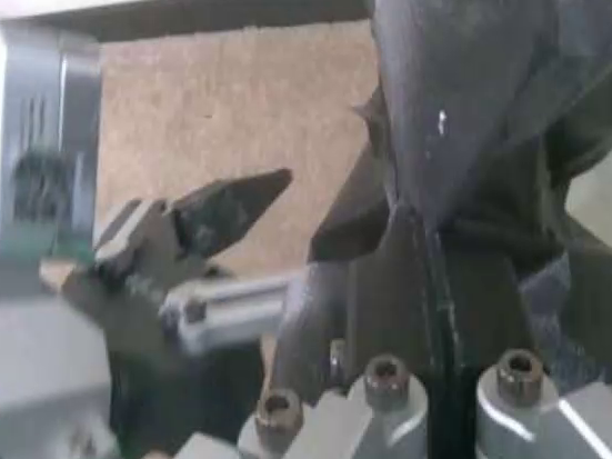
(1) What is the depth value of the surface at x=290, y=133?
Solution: 0.651 m
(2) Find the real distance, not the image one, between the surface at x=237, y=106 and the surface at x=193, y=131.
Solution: 0.066 m
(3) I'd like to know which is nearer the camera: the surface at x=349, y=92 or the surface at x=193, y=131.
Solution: the surface at x=349, y=92
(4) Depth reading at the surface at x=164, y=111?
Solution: 0.778 m
